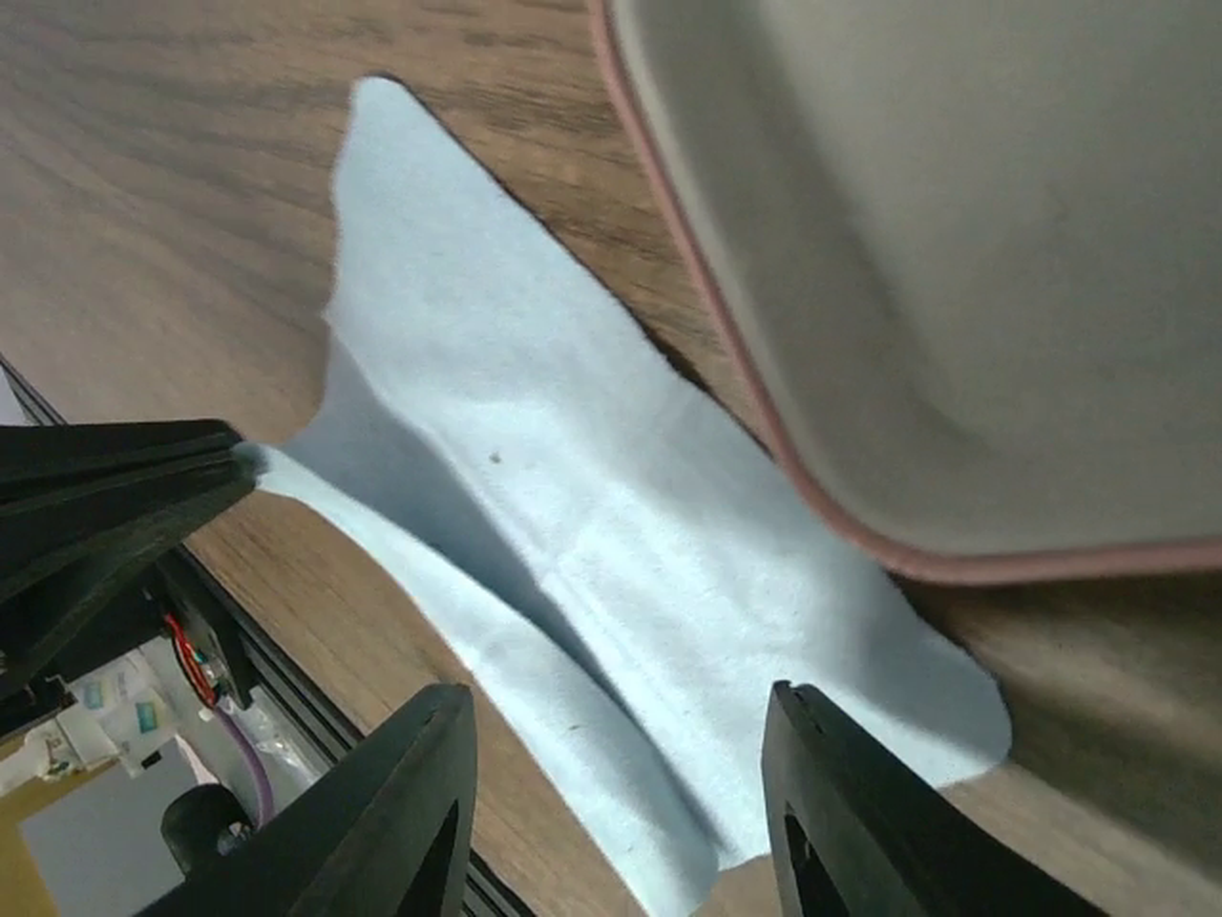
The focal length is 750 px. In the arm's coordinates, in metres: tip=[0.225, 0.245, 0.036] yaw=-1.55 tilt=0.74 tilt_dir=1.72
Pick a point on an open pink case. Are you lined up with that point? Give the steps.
Open pink case: pixel (955, 251)
Spot straight below the gripper: (733, 626)
Gap right in the picture ≈ 0.020 m
Gap up in the picture ≈ 0.061 m
Picture right, in the arm's axes = (cos(yaw), sin(yaw)) = (cos(-1.55), sin(-1.55)) = (0.021, -1.000)
Picture up, in the arm's axes = (-sin(yaw), cos(yaw)) = (1.000, 0.021)
Move = gap right * picture right + gap up * picture up = 0.020 * (0.021, -1.000) + 0.061 * (1.000, 0.021) = (0.061, -0.019) m
New position = tip + move = (0.225, 0.245) + (0.061, -0.019) = (0.286, 0.226) m
Length of the move = sqrt(0.061^2 + (-0.019)^2) = 0.064 m
Lined up (within 0.02 m)? 0.064 >= 0.02, so no
